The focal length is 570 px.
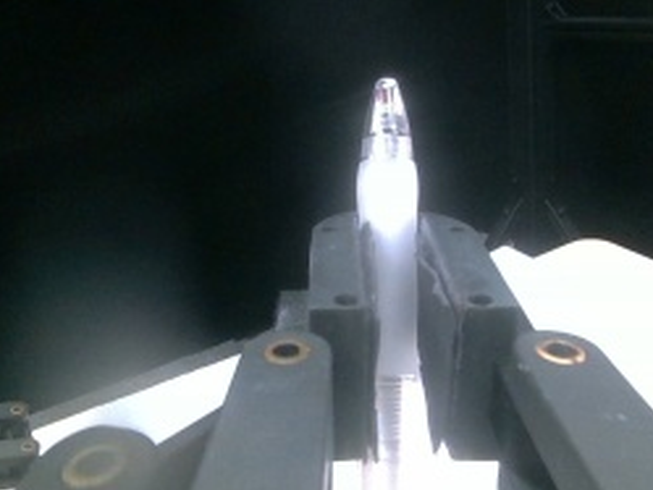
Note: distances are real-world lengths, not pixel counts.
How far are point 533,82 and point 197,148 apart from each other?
72.0 centimetres

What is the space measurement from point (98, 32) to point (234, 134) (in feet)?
0.891

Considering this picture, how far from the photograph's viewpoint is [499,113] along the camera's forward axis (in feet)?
4.218

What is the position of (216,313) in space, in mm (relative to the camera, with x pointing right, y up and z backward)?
(-209, -130, -1099)

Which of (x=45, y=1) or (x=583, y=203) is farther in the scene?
(x=583, y=203)

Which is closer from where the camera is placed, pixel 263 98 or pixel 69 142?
pixel 69 142

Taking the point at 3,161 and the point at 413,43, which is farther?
the point at 413,43

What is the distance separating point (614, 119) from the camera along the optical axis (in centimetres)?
117.5

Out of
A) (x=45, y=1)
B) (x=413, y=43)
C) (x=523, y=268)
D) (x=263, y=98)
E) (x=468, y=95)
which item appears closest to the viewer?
(x=523, y=268)

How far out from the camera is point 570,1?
1.169m

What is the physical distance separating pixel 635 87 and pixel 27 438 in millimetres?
1218

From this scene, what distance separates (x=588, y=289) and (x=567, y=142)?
94.4 cm

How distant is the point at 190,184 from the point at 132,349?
0.321m

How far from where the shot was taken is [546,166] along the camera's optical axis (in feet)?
4.200

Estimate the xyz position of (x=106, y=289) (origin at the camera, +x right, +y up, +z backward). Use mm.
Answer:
(-381, -77, -998)

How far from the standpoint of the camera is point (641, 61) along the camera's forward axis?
1.092 m

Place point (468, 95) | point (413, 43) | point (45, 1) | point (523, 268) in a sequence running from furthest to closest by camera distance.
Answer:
1. point (468, 95)
2. point (413, 43)
3. point (45, 1)
4. point (523, 268)

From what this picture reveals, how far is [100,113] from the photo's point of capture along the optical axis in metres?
0.918

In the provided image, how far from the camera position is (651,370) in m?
0.348

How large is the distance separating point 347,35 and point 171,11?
1.077 feet

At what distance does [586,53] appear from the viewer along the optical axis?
1161 mm

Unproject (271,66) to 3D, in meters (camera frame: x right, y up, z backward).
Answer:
(-0.099, 0.322, -1.019)

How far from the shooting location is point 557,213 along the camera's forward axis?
1.300 metres
